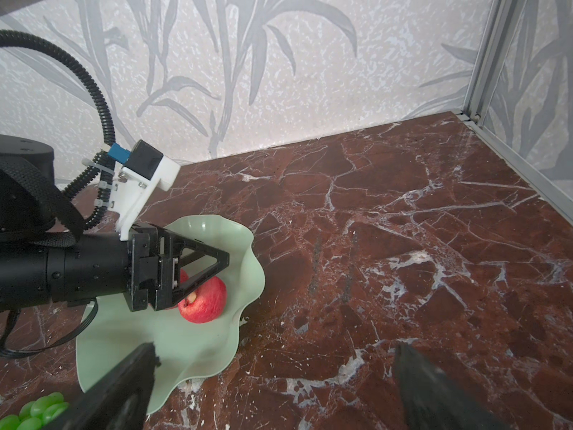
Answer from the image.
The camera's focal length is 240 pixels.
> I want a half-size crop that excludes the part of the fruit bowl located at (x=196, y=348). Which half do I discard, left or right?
Left.
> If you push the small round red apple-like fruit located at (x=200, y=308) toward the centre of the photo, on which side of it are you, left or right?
Left.
